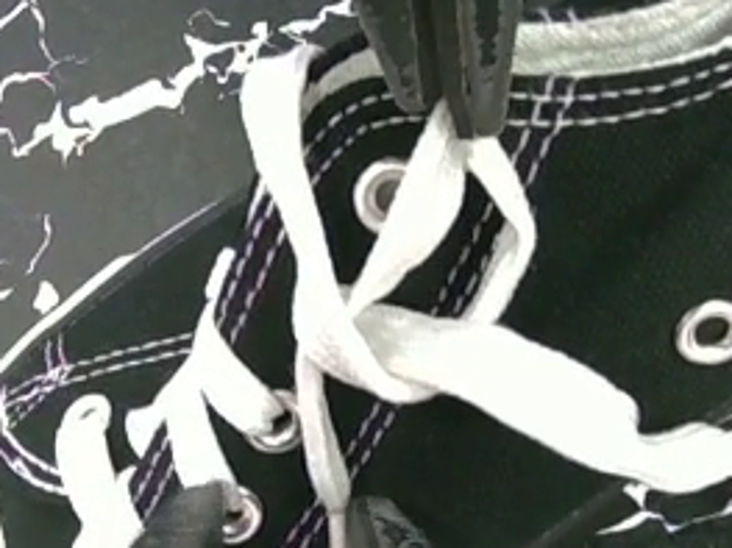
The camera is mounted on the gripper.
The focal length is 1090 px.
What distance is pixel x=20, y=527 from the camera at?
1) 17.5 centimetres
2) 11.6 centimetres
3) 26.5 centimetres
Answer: 1)
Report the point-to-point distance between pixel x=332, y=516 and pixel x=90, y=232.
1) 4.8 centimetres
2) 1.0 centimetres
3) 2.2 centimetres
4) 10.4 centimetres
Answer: 4)
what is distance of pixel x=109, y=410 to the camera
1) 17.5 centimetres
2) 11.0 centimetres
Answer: 1)
